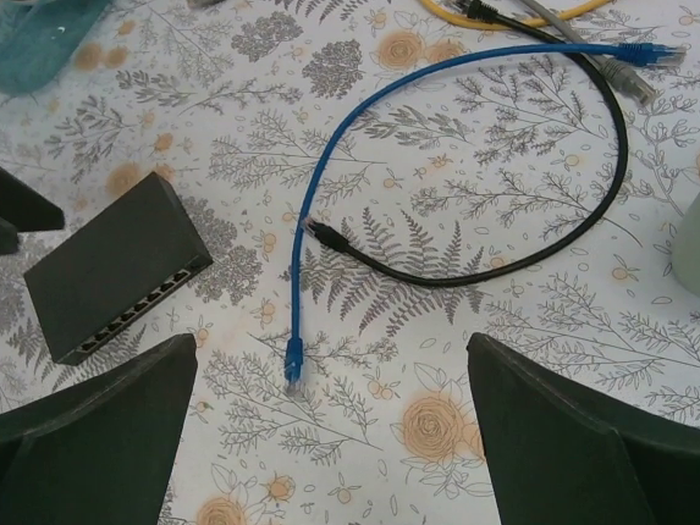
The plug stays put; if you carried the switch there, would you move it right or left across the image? right
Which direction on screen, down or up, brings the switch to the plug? down
